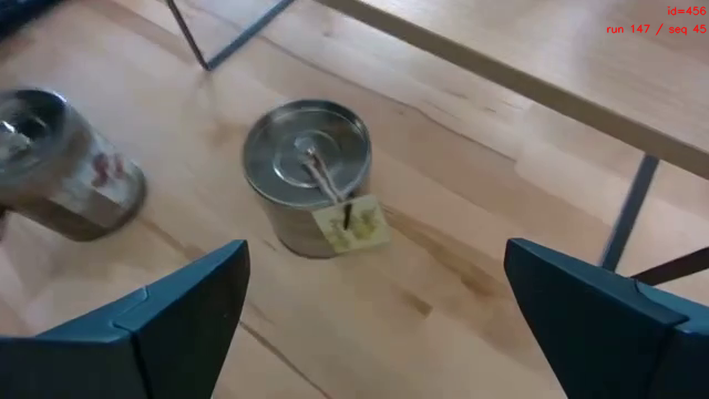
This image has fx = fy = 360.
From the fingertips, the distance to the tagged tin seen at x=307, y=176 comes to 10.5 centimetres.
